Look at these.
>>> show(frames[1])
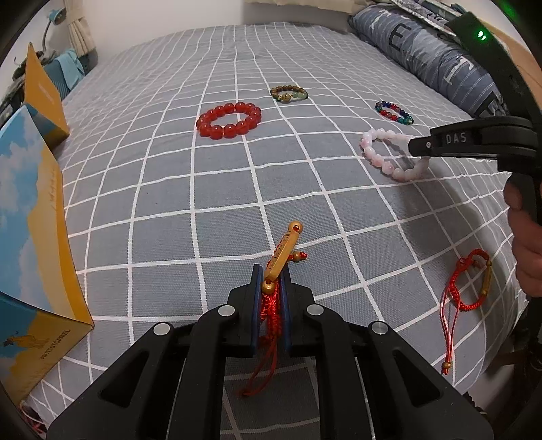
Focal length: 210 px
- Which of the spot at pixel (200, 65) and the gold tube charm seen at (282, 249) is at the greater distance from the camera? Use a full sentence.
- In terms of distance to the camera, between the spot at pixel (200, 65) and the gold tube charm seen at (282, 249) the larger belongs to the spot at pixel (200, 65).
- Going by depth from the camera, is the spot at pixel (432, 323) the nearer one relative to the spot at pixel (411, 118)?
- yep
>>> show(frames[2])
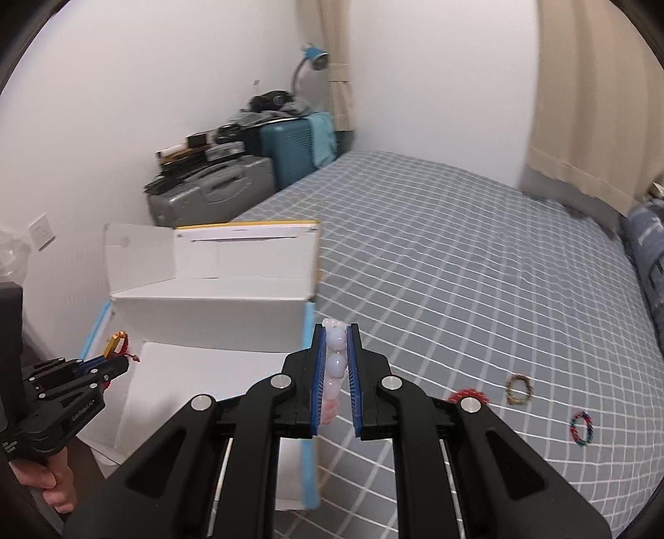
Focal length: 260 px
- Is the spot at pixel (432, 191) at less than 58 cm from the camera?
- nope
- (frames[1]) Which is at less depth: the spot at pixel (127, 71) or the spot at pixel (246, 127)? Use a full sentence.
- For the spot at pixel (127, 71) versus the spot at pixel (246, 127), closer to the camera is the spot at pixel (246, 127).
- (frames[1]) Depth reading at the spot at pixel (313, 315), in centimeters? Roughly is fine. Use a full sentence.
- The camera's distance to the spot at pixel (313, 315) comes out to 7 cm.
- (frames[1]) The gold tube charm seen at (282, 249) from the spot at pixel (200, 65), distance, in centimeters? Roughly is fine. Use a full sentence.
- The 3D distance between the gold tube charm seen at (282, 249) and the spot at pixel (200, 65) comes to 53 cm.
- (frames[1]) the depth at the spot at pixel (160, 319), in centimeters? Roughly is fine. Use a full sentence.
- The camera is separated from the spot at pixel (160, 319) by 10 cm.
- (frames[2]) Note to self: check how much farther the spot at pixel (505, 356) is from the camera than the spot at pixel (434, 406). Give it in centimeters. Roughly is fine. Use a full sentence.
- The range offset of the spot at pixel (505, 356) beyond the spot at pixel (434, 406) is 29 cm.
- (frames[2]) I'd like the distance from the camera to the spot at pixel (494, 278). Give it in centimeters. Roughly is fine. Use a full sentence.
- The spot at pixel (494, 278) has a depth from the camera of 53 cm.
